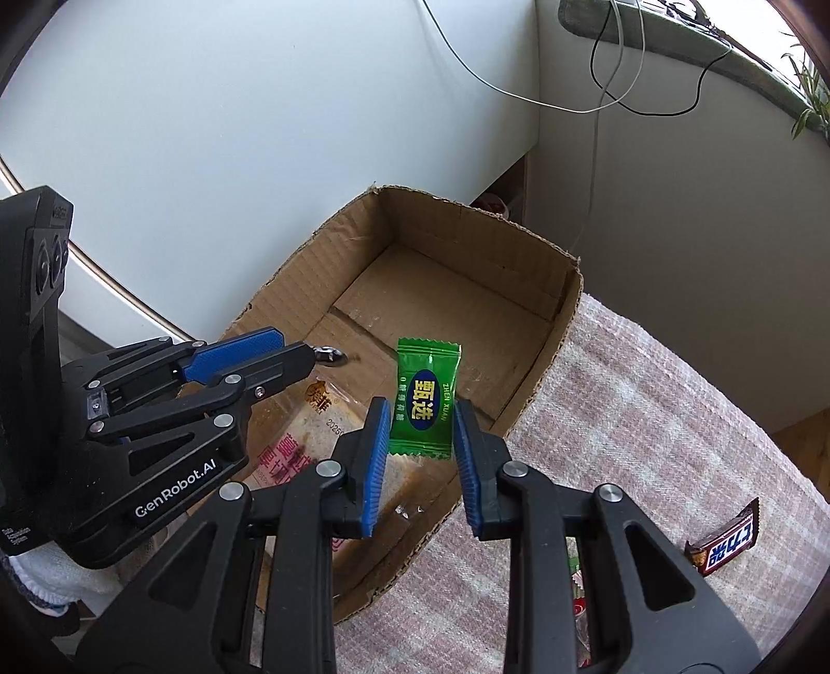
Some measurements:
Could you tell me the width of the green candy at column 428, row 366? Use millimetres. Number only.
22
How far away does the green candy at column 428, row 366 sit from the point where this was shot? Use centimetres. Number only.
12.3
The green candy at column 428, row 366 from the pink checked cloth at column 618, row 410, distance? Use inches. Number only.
5.6
